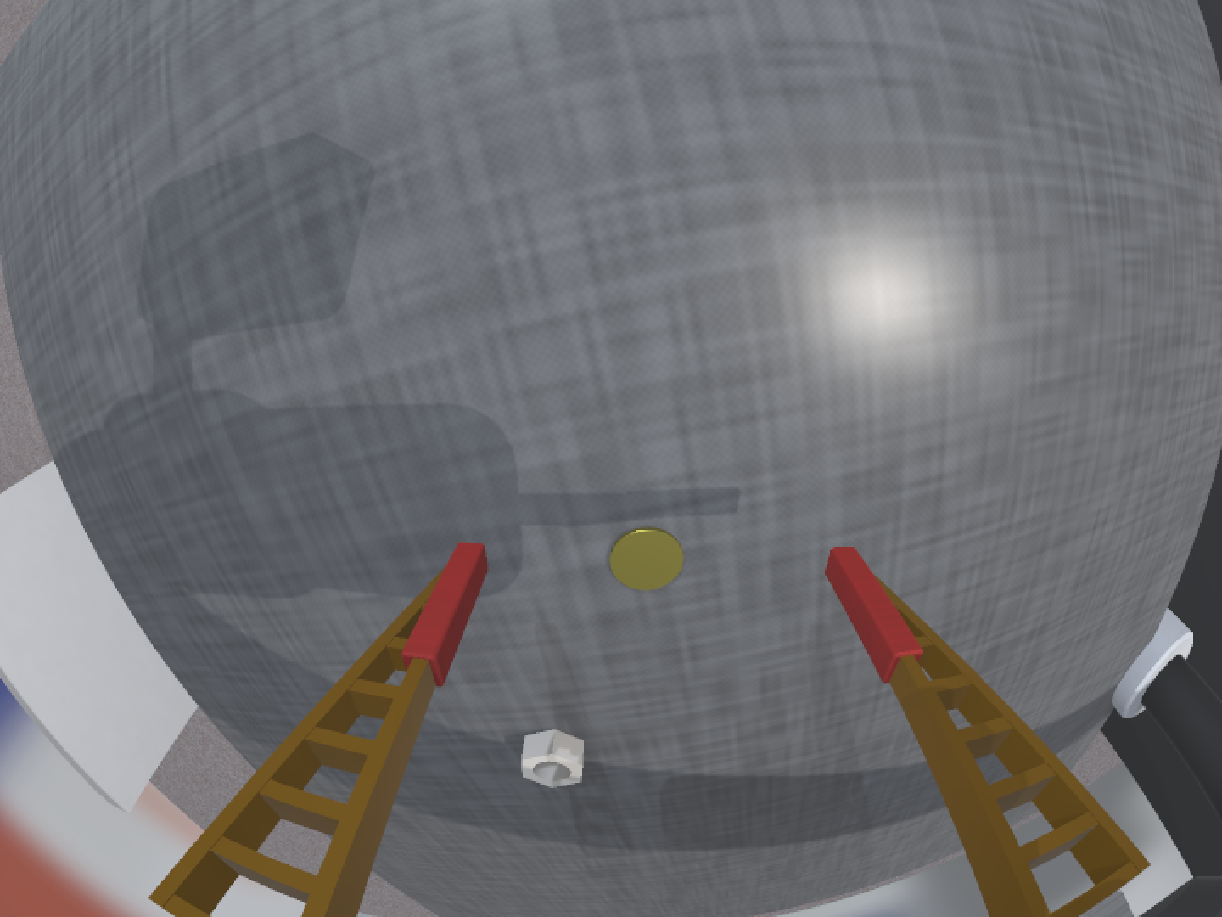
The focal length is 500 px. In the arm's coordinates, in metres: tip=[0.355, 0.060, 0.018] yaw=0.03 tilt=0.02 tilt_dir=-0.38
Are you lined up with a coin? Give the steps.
Coin: at (645, 557)
Where the gripper would land: (651, 496)
Error right in the image ≈ -0.002 m
Error up in the image ≈ -0.020 m
Image right, in the arm's axes = (cos(yaw), sin(yaw)) = (cos(0.03), sin(0.03)) = (1.000, 0.030)
Image up, in the arm's axes = (-sin(yaw), cos(yaw)) = (-0.030, 1.000)
Move = error right × image right + error up × image up = -0.002 × (1.000, 0.030) + (-0.020) × (-0.030, 1.000) = (-0.001, -0.020) m
Goal = tip + move = (0.355, 0.060) + (-0.001, -0.020) = (0.354, 0.040) m
Length of the move = √((-0.001)² + (-0.020)²) = 0.02002 m
Lined up (within 0.02 m)? 0.02002 ≥ 0.02, so no
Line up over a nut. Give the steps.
Nut: at (552, 751)
Where the gripper would land: (651, 496)
Error right in the image ≈ -0.035 m
Error up in the image ≈ -0.112 m
Image right, in the arm's axes = (cos(yaw), sin(yaw)) = (cos(0.03), sin(0.03)) = (1.000, 0.030)
Image up, in the arm's axes = (-sin(yaw), cos(yaw)) = (-0.030, 1.000)
Move = error right × image right + error up × image up = -0.035 × (1.000, 0.030) + (-0.112) × (-0.030, 1.000) = (-0.032, -0.113) m
Goal = tip + move = (0.355, 0.060) + (-0.032, -0.113) = (0.323, -0.053) m
Length of the move = √((-0.032)² + (-0.113)²) = 0.117 m
Lined up already (within 0.02 m)? 0.117 ≥ 0.02, so no
